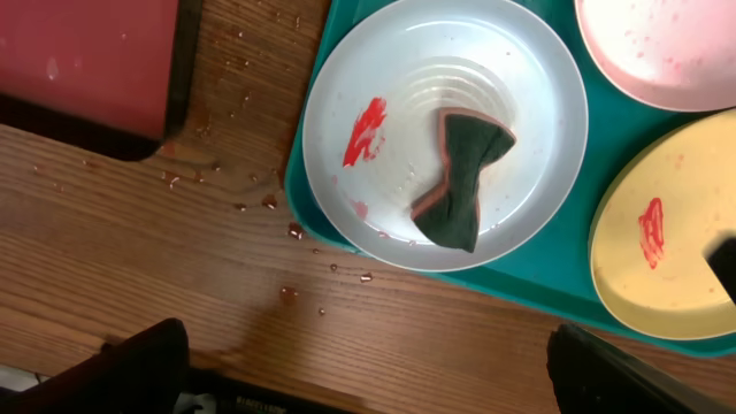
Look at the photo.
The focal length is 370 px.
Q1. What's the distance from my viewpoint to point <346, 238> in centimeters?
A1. 27.3 cm

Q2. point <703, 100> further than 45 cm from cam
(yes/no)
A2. no

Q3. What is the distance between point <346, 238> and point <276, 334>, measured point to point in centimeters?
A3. 12.5 cm

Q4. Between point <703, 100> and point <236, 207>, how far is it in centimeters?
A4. 33.4 cm

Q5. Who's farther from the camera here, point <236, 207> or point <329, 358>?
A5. point <329, 358>

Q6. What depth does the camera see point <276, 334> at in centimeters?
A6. 33.1 cm

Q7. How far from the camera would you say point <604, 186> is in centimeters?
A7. 27.7 cm

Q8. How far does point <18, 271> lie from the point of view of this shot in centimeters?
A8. 30.8 cm

